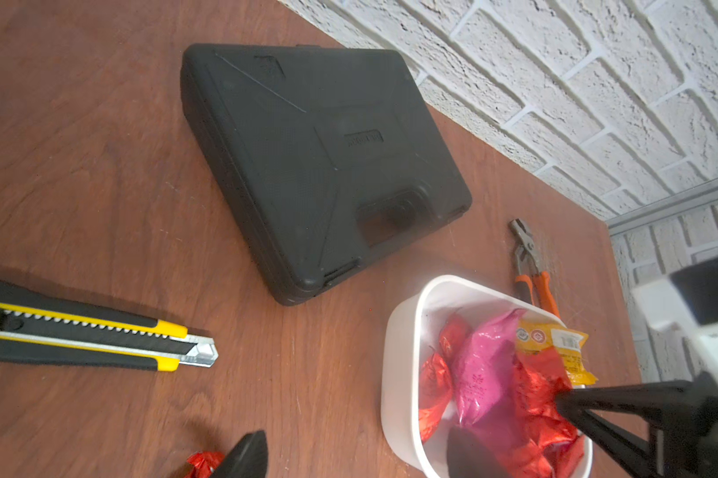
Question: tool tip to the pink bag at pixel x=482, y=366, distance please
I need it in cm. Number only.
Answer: 22.5

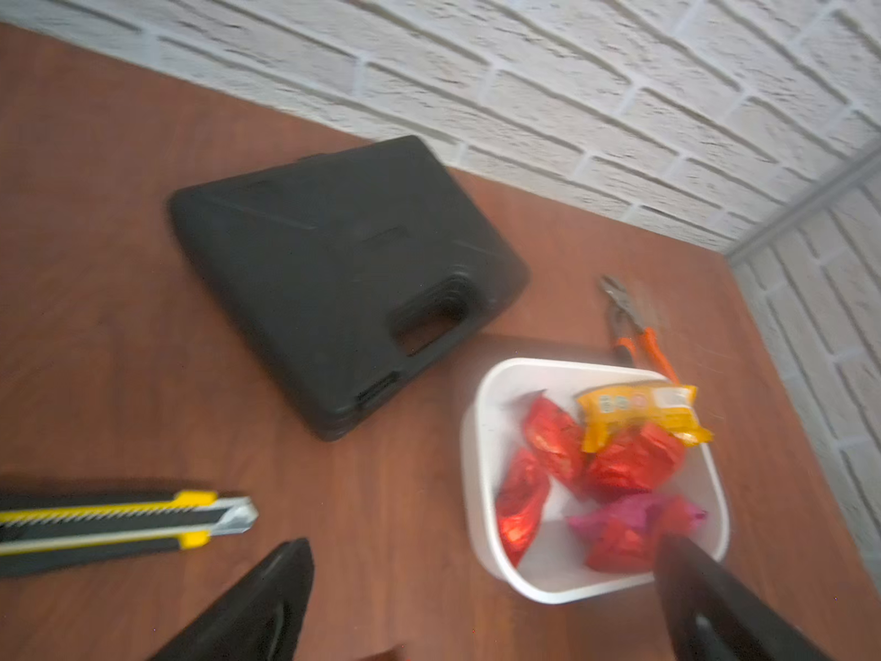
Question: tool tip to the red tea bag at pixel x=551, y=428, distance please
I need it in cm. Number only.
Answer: 25.8

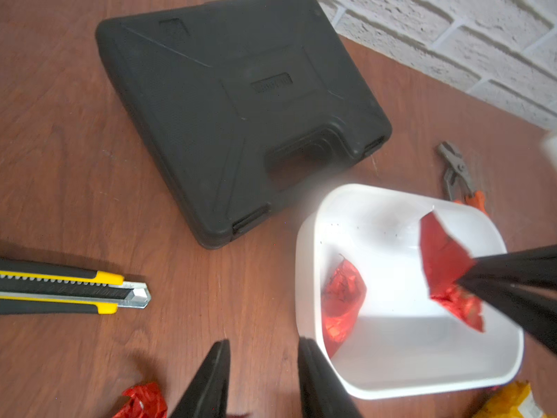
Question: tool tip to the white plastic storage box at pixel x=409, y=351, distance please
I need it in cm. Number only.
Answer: 25.0

